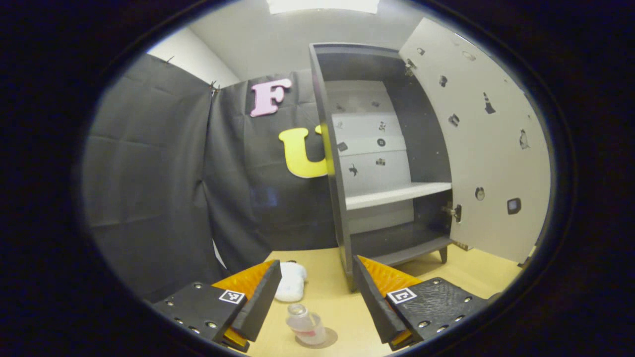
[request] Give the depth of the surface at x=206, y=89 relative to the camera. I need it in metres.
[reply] 0.852 m, roughly.
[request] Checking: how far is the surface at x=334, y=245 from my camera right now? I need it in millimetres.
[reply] About 829 mm from the camera.
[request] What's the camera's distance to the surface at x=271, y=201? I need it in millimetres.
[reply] That's 836 mm.
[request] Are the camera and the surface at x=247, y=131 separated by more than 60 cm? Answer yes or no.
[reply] yes
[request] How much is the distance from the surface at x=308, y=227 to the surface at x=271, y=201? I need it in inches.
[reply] Looks like 10.3 in.
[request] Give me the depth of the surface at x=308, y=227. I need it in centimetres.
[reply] That's 83.1 cm.
